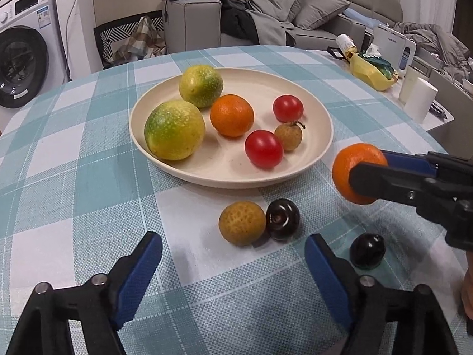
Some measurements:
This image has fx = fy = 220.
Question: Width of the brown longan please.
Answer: 1.1in

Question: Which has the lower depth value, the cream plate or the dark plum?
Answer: the dark plum

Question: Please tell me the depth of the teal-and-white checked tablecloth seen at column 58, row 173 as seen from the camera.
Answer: 6.7in

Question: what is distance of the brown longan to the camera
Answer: 4.9in

